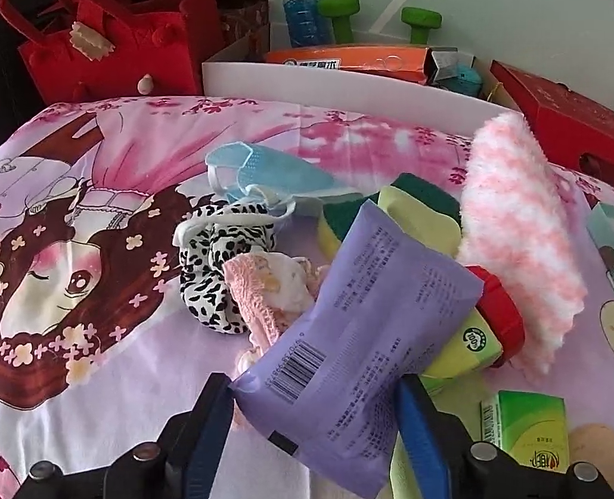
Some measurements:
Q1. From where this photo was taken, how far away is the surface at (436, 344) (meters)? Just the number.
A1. 0.129

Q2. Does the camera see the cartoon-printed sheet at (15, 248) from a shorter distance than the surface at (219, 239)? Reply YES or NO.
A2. NO

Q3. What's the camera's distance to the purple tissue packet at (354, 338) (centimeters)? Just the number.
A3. 11.6

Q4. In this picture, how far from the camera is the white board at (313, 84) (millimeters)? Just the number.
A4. 418

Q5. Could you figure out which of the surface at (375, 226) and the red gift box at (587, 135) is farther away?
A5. red gift box at (587, 135)

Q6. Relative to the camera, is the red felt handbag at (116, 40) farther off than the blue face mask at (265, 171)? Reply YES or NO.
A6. YES

